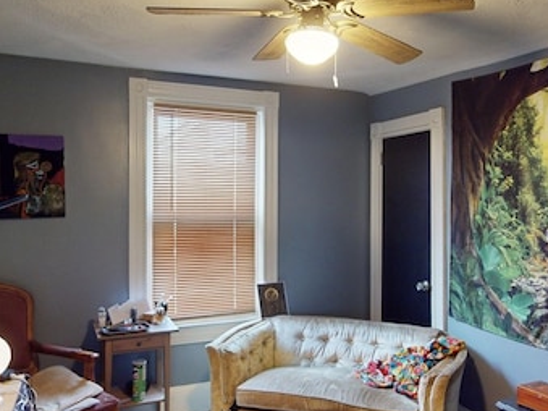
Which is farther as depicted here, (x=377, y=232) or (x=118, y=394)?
(x=377, y=232)

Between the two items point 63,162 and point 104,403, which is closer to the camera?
point 104,403

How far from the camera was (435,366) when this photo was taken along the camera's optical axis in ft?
9.42

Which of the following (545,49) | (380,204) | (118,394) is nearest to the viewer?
(545,49)

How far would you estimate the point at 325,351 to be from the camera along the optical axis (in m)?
3.48

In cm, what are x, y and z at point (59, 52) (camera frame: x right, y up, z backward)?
(-124, 89, -332)

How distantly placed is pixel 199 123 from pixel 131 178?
0.61 meters

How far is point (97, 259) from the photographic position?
11.8 feet

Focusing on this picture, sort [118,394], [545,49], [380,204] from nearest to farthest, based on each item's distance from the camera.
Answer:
[545,49], [118,394], [380,204]

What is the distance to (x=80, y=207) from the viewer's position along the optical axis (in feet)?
11.7

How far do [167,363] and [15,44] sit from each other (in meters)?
2.01

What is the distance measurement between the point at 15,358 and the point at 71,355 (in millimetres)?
360

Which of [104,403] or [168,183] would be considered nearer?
[104,403]

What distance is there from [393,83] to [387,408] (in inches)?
87.4

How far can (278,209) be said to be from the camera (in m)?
4.06

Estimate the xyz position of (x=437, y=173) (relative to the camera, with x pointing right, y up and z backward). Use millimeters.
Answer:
(1085, 209, -3564)

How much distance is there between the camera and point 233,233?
13.2 ft

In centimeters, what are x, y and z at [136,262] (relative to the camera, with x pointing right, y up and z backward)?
(-89, -37, -369)

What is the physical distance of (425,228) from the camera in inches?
147

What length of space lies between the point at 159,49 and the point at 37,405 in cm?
196

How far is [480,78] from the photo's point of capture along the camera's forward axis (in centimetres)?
322

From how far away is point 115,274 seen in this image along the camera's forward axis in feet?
12.0

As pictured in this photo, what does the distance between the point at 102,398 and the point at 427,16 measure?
251cm
